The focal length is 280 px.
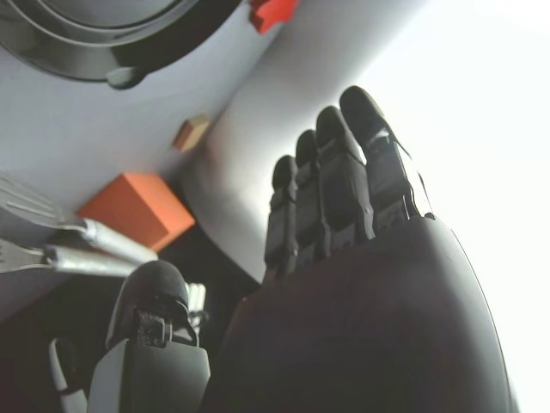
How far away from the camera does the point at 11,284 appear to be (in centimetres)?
45.6

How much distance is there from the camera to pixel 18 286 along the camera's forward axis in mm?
487

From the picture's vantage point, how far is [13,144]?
0.21m

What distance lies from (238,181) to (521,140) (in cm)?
40.4

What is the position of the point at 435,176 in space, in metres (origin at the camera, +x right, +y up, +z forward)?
(0.194, 0.059, 0.389)

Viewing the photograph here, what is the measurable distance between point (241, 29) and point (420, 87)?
21.2 centimetres

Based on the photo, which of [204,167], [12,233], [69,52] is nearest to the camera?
[69,52]

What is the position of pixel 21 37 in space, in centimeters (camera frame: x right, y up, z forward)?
(-13.1, 8.8, 13.1)

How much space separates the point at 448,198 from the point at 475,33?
198mm

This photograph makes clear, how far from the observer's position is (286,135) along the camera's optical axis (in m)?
0.42

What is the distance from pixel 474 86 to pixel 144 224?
17.58 inches

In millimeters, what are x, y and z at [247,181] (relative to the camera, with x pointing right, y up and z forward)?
(-82, 67, 490)

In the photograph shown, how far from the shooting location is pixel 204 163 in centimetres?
51.6

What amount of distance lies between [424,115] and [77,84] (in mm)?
354

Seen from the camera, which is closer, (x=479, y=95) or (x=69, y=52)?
(x=69, y=52)

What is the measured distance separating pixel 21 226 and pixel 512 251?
634mm

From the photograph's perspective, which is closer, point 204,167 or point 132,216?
point 132,216

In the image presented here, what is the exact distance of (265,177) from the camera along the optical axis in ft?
1.54

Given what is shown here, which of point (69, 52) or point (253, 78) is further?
point (253, 78)

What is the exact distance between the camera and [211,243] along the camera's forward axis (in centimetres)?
64.0

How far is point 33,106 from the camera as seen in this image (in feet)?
0.63

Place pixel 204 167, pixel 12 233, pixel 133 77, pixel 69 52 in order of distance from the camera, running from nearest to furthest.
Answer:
pixel 69 52, pixel 133 77, pixel 12 233, pixel 204 167

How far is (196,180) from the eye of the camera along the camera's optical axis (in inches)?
21.66
